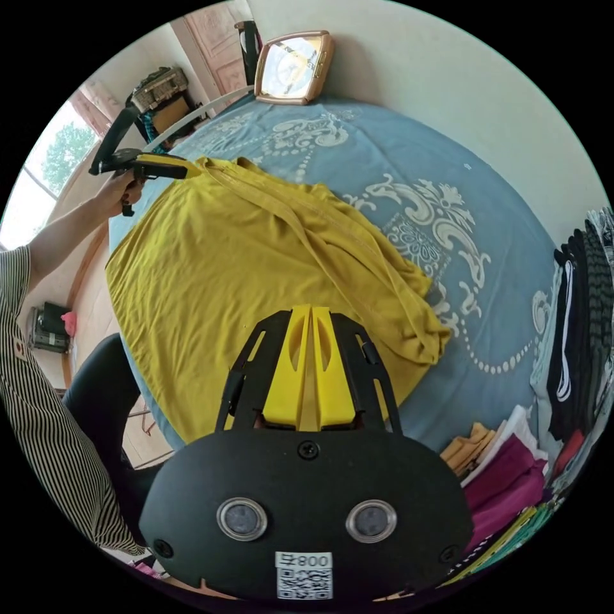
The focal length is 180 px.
Query: Length of the straight line joining the point at x=424, y=261 and the point at x=464, y=245, in inches? Digits only.
Result: 3.8
Query: Length of the straight line joining the point at x=428, y=242 and the point at x=362, y=288, in inches? Digits only.
Result: 5.6
Query: Length of the straight line joining the point at x=441, y=253 and the point at x=354, y=200, in inches? Digits only.
Result: 6.4
Query: nearer the camera? the point at x=362, y=288 or the point at x=354, y=200
Result: point at x=362, y=288
Query: What distance separates the point at x=411, y=245 from the camera, in inches? Digits only.
Result: 9.0
